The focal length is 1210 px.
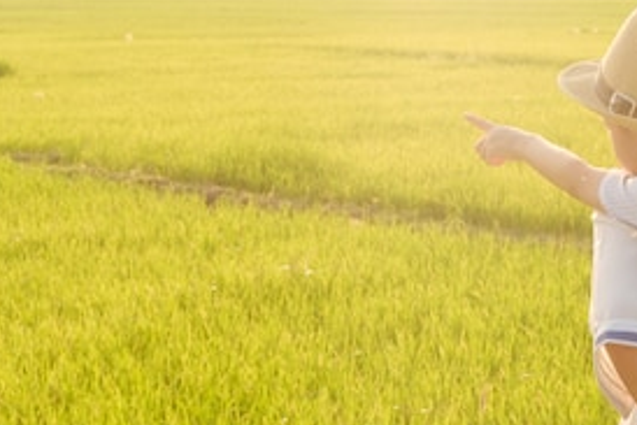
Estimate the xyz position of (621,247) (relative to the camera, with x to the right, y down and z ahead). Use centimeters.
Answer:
(36, 4, 143)

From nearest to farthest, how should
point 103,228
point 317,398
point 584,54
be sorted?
point 317,398, point 103,228, point 584,54

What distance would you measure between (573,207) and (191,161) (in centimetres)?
293

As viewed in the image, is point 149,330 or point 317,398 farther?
point 149,330

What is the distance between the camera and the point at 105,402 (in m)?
3.50

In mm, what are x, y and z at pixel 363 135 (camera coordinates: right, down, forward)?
(366, -616, 9710)

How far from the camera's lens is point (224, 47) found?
21.8 m

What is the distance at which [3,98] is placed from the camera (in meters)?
13.2

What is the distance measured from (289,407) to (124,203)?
3812mm

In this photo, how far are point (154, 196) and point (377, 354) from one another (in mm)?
3584

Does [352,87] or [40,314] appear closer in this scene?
[40,314]

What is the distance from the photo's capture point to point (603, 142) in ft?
28.8

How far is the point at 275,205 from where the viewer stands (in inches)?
291

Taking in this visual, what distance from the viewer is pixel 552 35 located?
74.6 feet

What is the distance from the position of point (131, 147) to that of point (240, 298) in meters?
4.48

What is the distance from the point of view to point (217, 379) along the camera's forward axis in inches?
146

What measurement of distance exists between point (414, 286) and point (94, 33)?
75.9 feet

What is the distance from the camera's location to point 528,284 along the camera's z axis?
16.1ft

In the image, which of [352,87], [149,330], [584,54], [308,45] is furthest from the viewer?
[308,45]

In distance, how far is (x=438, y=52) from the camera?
63.8ft

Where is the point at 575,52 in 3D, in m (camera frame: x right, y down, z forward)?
(3.91, -2.45, 18.15)

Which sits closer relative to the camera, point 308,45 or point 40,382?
point 40,382

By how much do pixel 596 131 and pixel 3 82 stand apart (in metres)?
8.47
